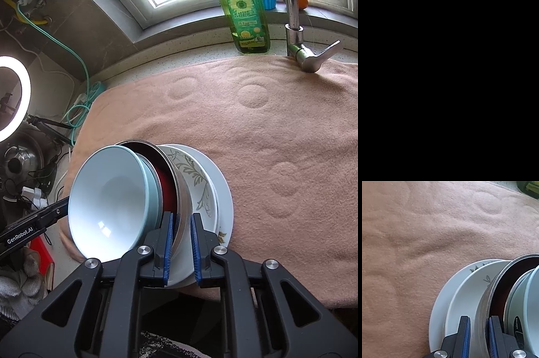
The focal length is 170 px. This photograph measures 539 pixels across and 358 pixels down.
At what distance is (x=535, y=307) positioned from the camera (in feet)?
0.448

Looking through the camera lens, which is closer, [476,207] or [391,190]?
[391,190]

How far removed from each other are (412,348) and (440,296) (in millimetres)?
72

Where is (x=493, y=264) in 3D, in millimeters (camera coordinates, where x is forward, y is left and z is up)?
(196, -49, 6)

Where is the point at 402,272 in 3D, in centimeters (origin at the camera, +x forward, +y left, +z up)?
(22.2, 6.4, -0.3)

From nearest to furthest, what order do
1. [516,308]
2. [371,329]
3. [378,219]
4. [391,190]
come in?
[516,308], [371,329], [378,219], [391,190]

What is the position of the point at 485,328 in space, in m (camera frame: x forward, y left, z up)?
(0.114, -0.023, -0.041)

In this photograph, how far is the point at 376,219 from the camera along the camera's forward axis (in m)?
0.242

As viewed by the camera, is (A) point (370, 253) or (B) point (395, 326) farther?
(A) point (370, 253)

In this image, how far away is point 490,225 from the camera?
0.967ft

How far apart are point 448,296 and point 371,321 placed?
0.326 ft

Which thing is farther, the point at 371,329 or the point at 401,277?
the point at 401,277

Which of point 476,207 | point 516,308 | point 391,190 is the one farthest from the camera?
point 476,207

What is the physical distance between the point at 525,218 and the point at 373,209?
0.293 metres

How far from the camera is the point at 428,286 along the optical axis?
22.4 cm

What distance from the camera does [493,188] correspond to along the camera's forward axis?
35.0 cm

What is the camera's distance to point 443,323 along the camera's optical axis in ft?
0.599

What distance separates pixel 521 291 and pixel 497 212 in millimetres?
245

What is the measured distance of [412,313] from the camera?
0.674ft

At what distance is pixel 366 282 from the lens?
205 mm

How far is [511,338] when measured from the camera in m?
0.089

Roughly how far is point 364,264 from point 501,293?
179 mm

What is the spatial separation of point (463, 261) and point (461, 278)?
49 mm
